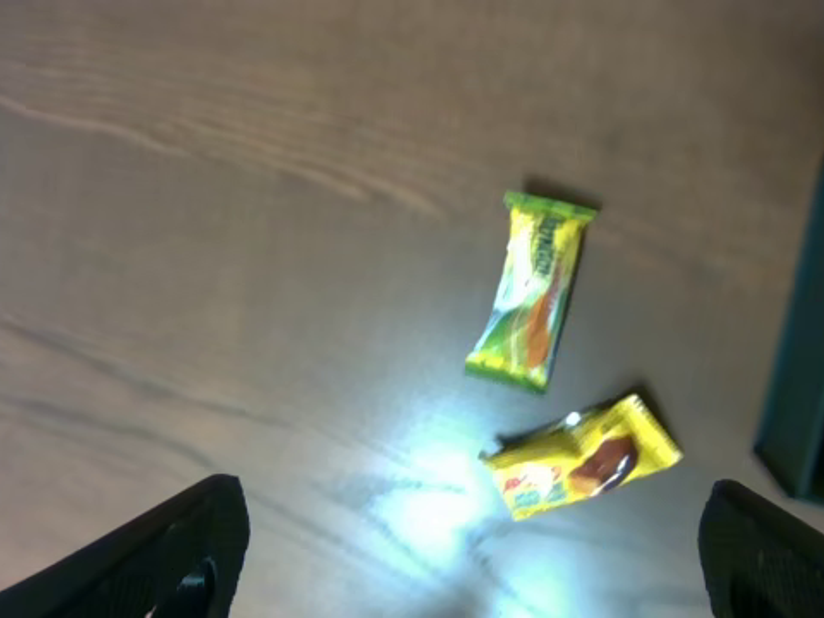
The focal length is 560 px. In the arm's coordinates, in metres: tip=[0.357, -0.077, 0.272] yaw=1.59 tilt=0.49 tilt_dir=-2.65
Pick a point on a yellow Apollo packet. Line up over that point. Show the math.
Yellow Apollo packet: pixel (608, 445)
Going straight down, the gripper lands at: (568, 350)
Gap right in the picture: about 0.026 m
Gap up in the picture: about -0.055 m
Picture right, in the arm's axes = (cos(yaw), sin(yaw)) = (cos(1.59), sin(1.59)) = (-0.019, 1.000)
Picture up, in the arm's axes = (-sin(yaw), cos(yaw)) = (-1.000, -0.019)
Move = gap right * picture right + gap up * picture up = 0.026 * (-0.019, 1.000) + (-0.055) * (-1.000, -0.019) = (0.055, 0.027) m
Goal = tip + move = (0.357, -0.077) + (0.055, 0.027) = (0.412, -0.050) m
Distance to move = sqrt(0.055^2 + 0.027^2) = 0.061 m
Lined up to begin with (within 0.02 m)? 0.061 >= 0.02, so no
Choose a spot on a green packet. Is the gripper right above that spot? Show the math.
Green packet: pixel (512, 352)
Going straight down, the gripper lands at: (568, 350)
Gap right in the picture: about -0.034 m
Gap up in the picture: about 0.000 m
Picture right, in the arm's axes = (cos(yaw), sin(yaw)) = (cos(1.59), sin(1.59)) = (-0.019, 1.000)
Picture up, in the arm's axes = (-sin(yaw), cos(yaw)) = (-1.000, -0.019)
Move = gap right * picture right + gap up * picture up = -0.034 * (-0.019, 1.000) + 0.000 * (-1.000, -0.019) = (0.001, -0.034) m
Goal = tip + move = (0.357, -0.077) + (0.001, -0.034) = (0.358, -0.111) m
Distance to move = sqrt(0.001^2 + (-0.034)^2) = 0.034 m
Lined up (within 0.02 m)? 0.034 >= 0.02, so no
